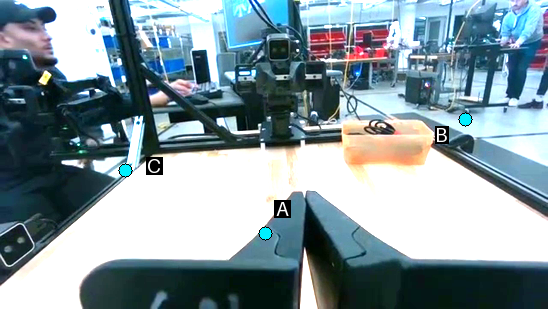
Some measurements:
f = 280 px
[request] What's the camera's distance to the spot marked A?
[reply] 7.1 cm
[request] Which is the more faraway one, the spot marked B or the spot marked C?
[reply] the spot marked B
